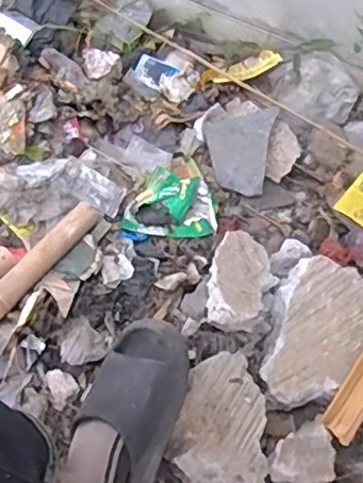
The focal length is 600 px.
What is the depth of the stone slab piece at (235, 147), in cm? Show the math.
Endpoints: (251, 111), (251, 196)
Real size ≈ 14.7 cm
Size in the image = 196 − 111 = 85 px
Depth = focal length × real size / size in the image = 600 × 14.7 / 85 = 103.8 cm
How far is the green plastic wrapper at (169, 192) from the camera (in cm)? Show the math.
Endpoints: (120, 222), (217, 222)
Real size ≈ 16.2 cm
Size in the image = 217 − 120 = 97 px
Depth = focal length × real size / size in the image = 600 × 16.2 / 97 = 100.2 cm
